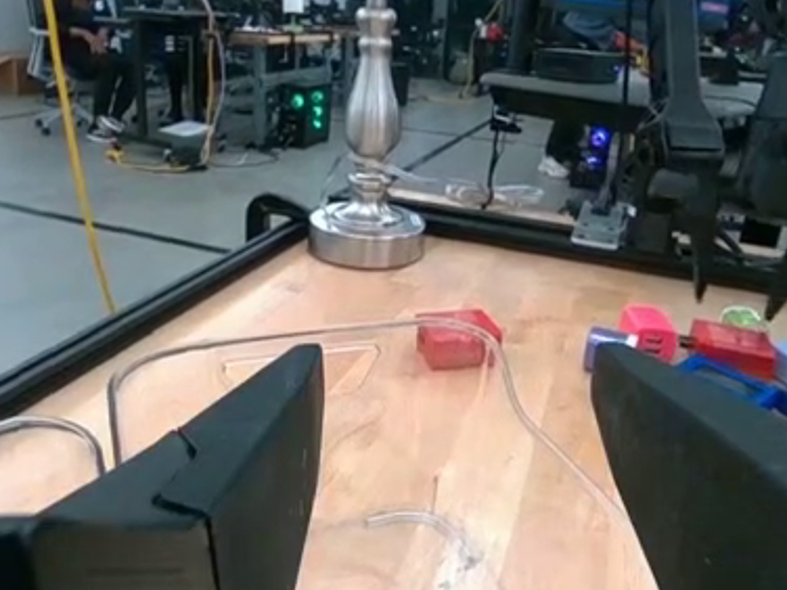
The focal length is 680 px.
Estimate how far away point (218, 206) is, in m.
3.593
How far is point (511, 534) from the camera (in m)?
0.344
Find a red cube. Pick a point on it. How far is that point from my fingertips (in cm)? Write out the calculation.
Where the fingertips would meet: at (455, 366), depth ~ 11.0 cm
Red cube: at (737, 346), depth ~ 49.0 cm
Ahead = object depth - fingertip depth = 49.0 - 11.0 = 38.0 cm
Right of the fingertips ~ 24.0 cm
Down from the fingertips ~ 5.2 cm
Distance = sqrt(ahead**2 + right**2 + down**2) = sqrt(38.0**2 + 24.0**2 + 5.2**2) = 45.2 cm
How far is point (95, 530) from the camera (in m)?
0.042
